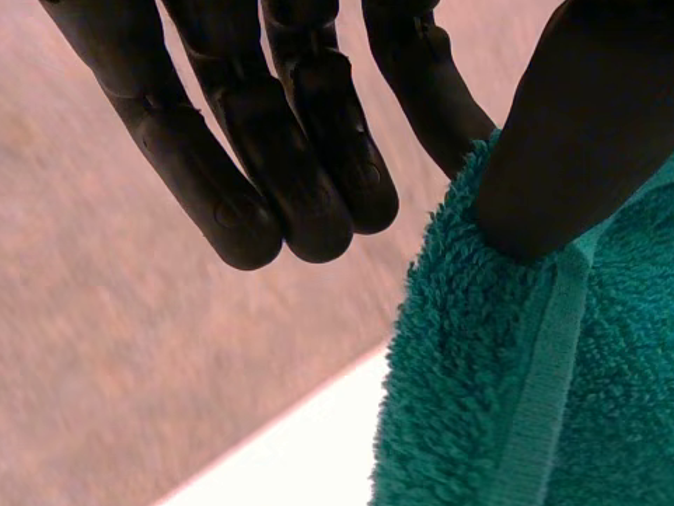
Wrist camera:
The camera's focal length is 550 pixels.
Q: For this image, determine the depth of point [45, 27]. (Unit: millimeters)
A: Around 563 mm.
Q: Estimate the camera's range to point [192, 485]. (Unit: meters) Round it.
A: Looks like 0.63 m.
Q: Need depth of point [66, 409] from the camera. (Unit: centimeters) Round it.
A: Its depth is about 60 cm.
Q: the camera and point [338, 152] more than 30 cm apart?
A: No
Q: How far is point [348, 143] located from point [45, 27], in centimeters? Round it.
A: Roughly 55 cm.
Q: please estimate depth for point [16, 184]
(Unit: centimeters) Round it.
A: Roughly 57 cm from the viewpoint.
